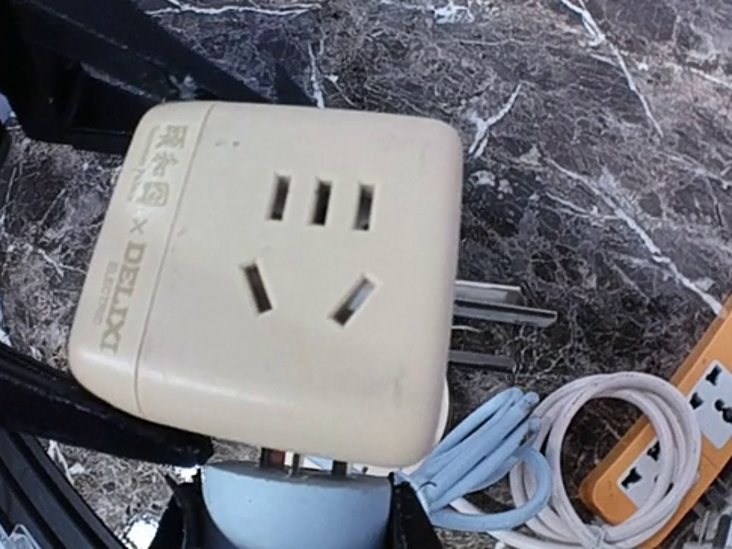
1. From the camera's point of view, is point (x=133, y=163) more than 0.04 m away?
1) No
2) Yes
2
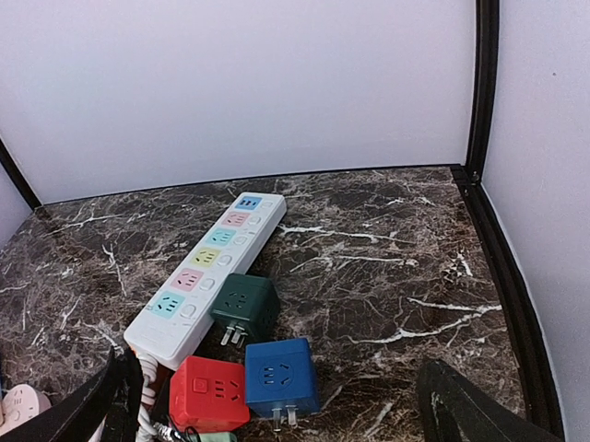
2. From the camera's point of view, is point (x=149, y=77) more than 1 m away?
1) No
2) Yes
1
